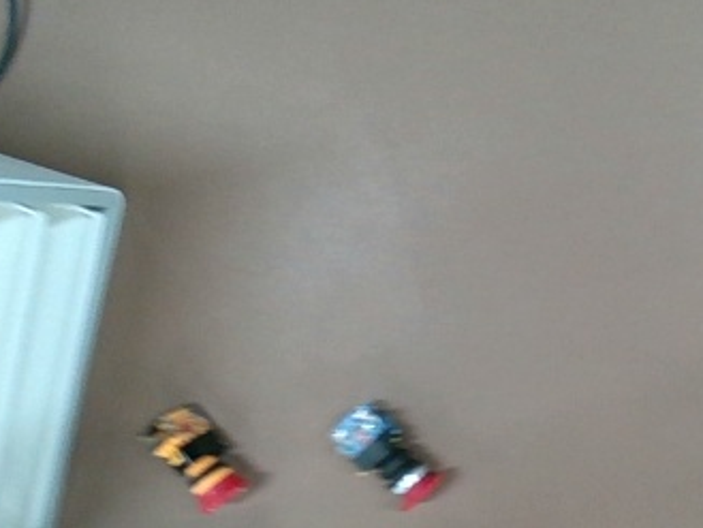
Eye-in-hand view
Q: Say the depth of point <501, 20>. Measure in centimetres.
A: It's about 55.8 cm away.
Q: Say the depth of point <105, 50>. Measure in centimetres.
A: It's about 63.2 cm away.
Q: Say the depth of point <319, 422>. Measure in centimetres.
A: It's about 60.5 cm away.
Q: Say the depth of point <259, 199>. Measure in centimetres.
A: It's about 60.8 cm away.
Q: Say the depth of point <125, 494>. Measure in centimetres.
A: It's about 65.0 cm away.
